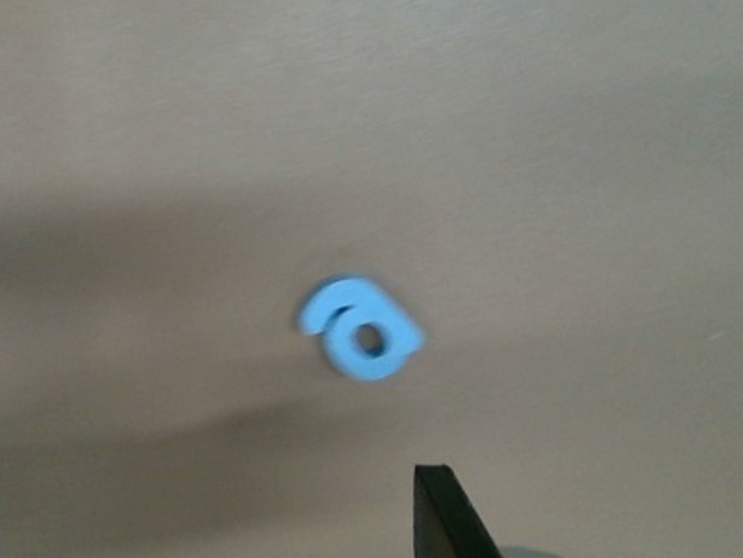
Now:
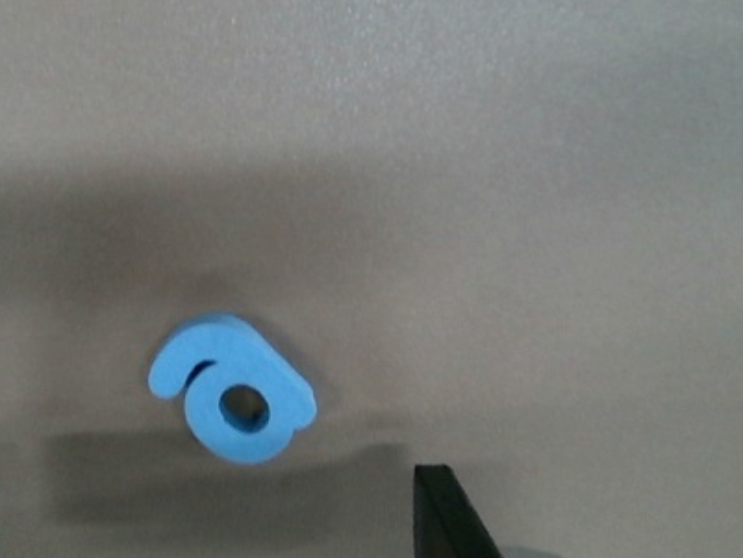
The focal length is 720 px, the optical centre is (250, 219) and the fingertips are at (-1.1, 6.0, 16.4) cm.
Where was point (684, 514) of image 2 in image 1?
[673, 413]
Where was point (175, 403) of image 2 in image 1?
[320, 338]
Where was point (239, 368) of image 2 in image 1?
[366, 312]
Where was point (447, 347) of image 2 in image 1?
[510, 294]
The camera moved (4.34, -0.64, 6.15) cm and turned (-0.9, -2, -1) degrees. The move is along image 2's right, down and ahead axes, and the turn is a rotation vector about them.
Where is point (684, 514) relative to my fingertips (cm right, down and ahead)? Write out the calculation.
Same point in image 1: (673, 413)
Lens distortion: small
Without the rotation = (673, 413) rotated by (0.9, 2, 1) degrees = (702, 413)
Parallax in y = 413 - 514 = -101 px
Pixels from centre = 413 - 219 = 194 px
Depth = (focal length * move down - pixels from centre * move ahead) / parallax = (720 * (-0.64) - 194 * 6.15) / (-101) = (-460.8 - 1193.1) / (-101) = -1653.9 / (-101) = 16.4 cm
Right of the camera: about 10.1 cm
Down from the camera: about 6.8 cm
Offset = (right, down, depth) - fingertips = (10.1, 6.8, 16.4) - (-1.1, 6.0, 16.4) = (11.2, 0.8, 0.0) cm
Between the fingers? no
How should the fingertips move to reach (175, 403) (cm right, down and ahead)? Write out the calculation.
Same point in image 1: (320, 338)
Lens distortion: small
Without the rotation = (320, 338) rotated by (0.9, 2, 1) degrees = (343, 328)
Parallax in x = 343 - 175 = 168 px
Pixels from centre = 343 - 250 = 93 px
Depth = (focal length * move right - pixels from centre * move ahead) / parallax = (720 * 4.34 - 93 * 6.15) / 168 = (3124.8 - 571.95) / 168 = 2552.85 / 168 = 15.2 cm
Right of the camera = (x - centre x) * depth / focal length = (175 - 250) * 15.2 / 720 = -1.6 cm
Down from the camera = (y - centre y) * depth / focal length = (403 - 219) * 15.2 / 720 = 3.9 cm
Offset = (right, down, depth) - fingertips = (-1.6, 3.9, 15.2) - (-1.1, 6.0, 16.4) = (-0.5, -2.1, -1.2) cm
Between the fingers? no
